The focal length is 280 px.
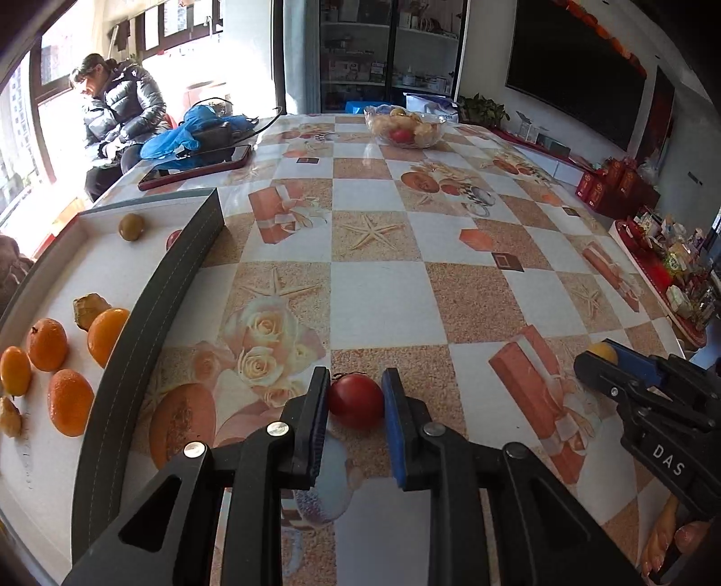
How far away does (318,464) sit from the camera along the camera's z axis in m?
0.074

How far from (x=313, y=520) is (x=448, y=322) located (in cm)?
12.5

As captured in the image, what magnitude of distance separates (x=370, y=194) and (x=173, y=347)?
207 mm

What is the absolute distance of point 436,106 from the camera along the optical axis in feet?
4.229

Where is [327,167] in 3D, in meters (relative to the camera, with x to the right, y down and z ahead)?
(-0.030, -0.158, 0.282)

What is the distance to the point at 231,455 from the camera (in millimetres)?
67

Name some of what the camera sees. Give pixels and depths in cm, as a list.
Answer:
- box (149,307): 12.0 cm

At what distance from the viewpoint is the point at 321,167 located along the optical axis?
283 millimetres

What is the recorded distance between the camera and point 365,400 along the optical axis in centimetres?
10.3

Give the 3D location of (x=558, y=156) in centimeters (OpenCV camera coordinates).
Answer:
(176.9, -131.8, 164.0)

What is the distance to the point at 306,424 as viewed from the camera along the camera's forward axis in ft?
0.260

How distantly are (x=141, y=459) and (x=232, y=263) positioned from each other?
0.450ft

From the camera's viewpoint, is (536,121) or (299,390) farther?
(536,121)

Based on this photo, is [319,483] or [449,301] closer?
[319,483]

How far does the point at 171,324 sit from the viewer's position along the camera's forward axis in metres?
0.143

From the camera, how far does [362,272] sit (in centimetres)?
17.6

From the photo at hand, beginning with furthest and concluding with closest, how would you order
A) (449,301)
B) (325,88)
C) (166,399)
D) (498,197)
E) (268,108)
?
1. (325,88)
2. (268,108)
3. (498,197)
4. (449,301)
5. (166,399)

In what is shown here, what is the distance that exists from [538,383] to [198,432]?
0.181 metres
